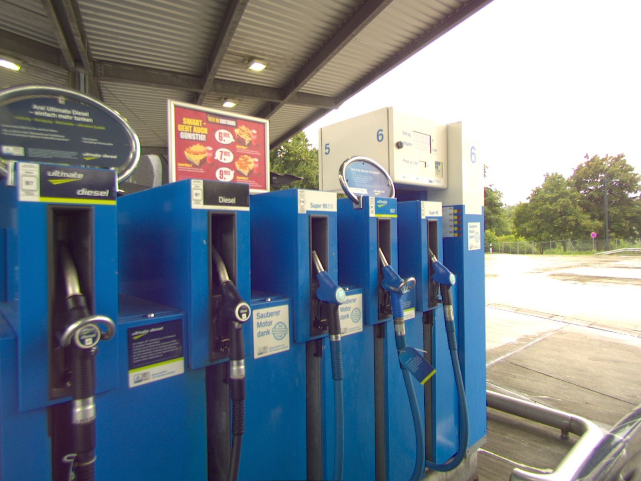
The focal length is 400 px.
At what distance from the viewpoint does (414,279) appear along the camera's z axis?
14.1 m

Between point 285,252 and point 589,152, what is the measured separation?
64561 mm

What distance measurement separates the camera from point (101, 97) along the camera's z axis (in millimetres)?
995

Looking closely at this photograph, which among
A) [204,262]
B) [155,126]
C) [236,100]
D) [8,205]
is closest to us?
[155,126]

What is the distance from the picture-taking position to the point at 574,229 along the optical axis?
5110cm

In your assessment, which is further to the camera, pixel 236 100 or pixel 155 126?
pixel 236 100

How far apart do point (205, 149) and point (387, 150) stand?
36.6 inches

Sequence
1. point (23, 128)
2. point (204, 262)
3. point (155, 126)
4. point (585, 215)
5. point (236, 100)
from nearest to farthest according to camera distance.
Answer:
1. point (155, 126)
2. point (236, 100)
3. point (204, 262)
4. point (23, 128)
5. point (585, 215)

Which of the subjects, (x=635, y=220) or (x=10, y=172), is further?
(x=635, y=220)

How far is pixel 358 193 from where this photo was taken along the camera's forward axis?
1.69m

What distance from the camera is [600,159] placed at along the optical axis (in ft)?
168

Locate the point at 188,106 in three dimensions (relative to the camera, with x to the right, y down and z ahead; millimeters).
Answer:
(-490, -478, 1451)

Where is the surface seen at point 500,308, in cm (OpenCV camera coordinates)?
(387, 139, 881)

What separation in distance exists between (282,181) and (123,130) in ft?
2.34

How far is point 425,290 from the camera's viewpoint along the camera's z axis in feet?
37.7

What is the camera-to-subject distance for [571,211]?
49.8 m

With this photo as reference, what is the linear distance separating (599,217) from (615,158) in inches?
378

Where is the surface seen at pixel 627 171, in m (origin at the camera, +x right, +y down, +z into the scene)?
(36.46, -7.96, 49.27)

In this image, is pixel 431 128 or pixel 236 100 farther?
pixel 431 128

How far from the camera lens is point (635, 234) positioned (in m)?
50.9

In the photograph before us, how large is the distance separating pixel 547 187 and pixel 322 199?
5979cm

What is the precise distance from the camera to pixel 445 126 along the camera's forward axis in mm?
2106

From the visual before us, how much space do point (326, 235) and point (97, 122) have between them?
3.54ft
